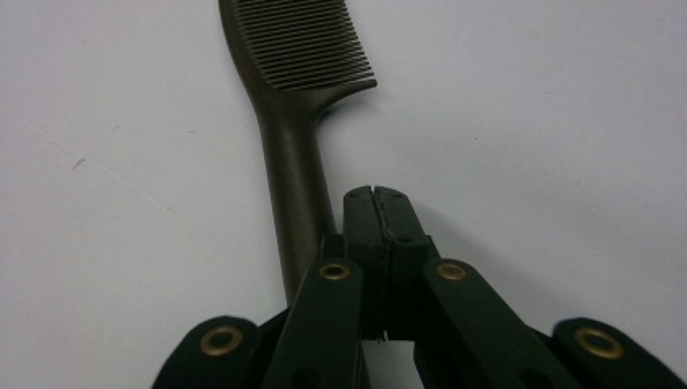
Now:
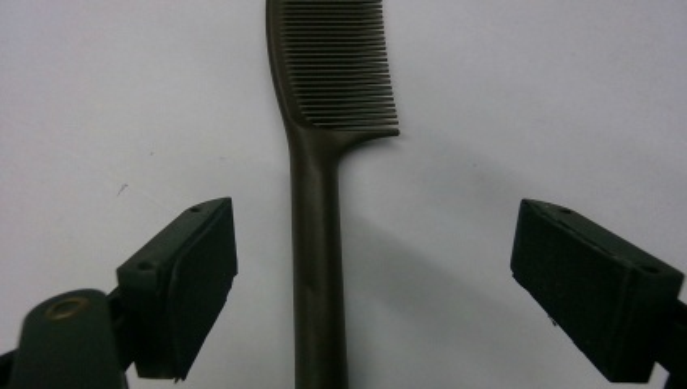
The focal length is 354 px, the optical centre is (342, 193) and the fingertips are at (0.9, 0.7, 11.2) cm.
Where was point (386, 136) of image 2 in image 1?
[363, 91]
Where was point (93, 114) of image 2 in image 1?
[60, 88]
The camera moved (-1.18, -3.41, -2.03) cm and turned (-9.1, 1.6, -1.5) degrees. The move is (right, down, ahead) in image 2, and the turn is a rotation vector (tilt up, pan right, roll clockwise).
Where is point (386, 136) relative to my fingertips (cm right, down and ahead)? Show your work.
Match in image 1: (363, 91)
Lens distortion: small
With the camera's turn undone = (363, 91) rotated by (9.1, -1.6, 1.5) degrees = (358, 27)
Parallax in y = 27 - 136 = -109 px
Pixels from centre = 27 - 193 = -166 px
Depth = (focal length * move down - pixels from centre * move ahead) / parallax = (354 * (-3.41) - (-166) * (-2.03)) / (-109) = (-1207.14 - 336.98) / (-109) = -1544.12 / (-109) = 14.2 cm
Right of the camera = (x - centre x) * depth / focal length = (386 - 342) * 14.2 / 354 = 1.8 cm
Down from the camera = (y - centre y) * depth / focal length = (136 - 193) * 14.2 / 354 = -2.3 cm
From the fingertips = (right, down, depth) - fingertips = (1.8, -2.3, 14.2) - (0.9, 0.7, 11.2) = (0.9, -3.0, 3.0) cm
Between the fingers? no
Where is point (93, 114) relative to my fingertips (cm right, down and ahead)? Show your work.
Match in image 1: (60, 88)
Lens distortion: small
With the camera's turn undone = (60, 88) rotated by (9.1, -1.6, 1.5) degrees = (28, 11)
Parallax in y = 11 - 114 = -103 px
Pixels from centre = 11 - 193 = -182 px
Depth = (focal length * move down - pixels from centre * move ahead) / parallax = (354 * (-3.41) - (-182) * (-2.03)) / (-103) = (-1207.14 - 369.46) / (-103) = -1576.6 / (-103) = 15.3 cm
Right of the camera ~ -10.9 cm
Down from the camera ~ -3.5 cm
From the fingertips = (right, down, depth) - fingertips = (-10.9, -3.5, 15.3) - (0.9, 0.7, 11.2) = (-11.8, -4.2, 4.1) cm
Between the fingers? no
